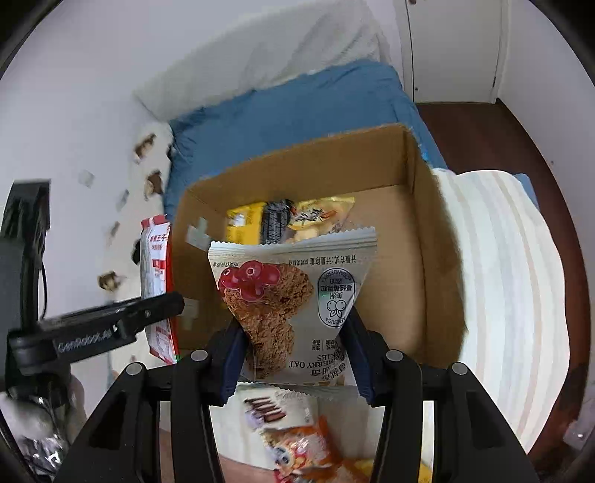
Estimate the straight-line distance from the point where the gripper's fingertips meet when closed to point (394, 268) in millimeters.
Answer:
177

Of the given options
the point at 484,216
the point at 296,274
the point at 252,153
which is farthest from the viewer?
the point at 252,153

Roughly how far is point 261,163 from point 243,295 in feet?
0.744

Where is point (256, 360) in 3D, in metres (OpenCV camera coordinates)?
(-0.018, 0.053, 0.101)

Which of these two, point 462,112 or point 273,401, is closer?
point 273,401

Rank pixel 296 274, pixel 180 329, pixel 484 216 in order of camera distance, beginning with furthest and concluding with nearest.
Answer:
pixel 180 329
pixel 484 216
pixel 296 274

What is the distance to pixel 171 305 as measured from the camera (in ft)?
0.499

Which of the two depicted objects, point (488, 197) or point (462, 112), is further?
point (462, 112)

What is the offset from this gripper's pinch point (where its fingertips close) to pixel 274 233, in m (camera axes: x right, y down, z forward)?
(-0.029, -0.059, 0.185)

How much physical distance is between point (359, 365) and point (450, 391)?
0.123 feet

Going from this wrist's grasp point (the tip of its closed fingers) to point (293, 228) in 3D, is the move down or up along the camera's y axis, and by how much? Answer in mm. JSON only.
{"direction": "up", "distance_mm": 64}

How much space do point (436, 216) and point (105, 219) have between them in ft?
4.383

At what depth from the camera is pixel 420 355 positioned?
0.712 feet

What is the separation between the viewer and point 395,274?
0.257 metres

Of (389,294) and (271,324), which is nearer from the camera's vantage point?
(271,324)

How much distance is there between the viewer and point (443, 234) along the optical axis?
167 millimetres

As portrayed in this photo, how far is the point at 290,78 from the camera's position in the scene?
1052 millimetres

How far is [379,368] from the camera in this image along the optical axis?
0.070 meters

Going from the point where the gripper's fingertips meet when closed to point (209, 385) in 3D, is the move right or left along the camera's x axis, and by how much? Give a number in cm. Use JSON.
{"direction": "left", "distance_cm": 3.0}

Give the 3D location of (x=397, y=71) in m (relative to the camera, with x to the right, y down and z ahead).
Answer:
(0.660, -1.148, 1.030)

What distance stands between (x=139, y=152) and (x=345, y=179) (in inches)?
52.29

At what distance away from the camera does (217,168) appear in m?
0.973

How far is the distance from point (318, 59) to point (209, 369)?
55.82 inches

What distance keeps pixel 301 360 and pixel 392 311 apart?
7.26 inches

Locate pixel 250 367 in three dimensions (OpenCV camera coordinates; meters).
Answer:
(-0.022, 0.058, 0.102)

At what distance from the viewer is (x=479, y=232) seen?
0.718ft

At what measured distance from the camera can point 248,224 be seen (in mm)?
331
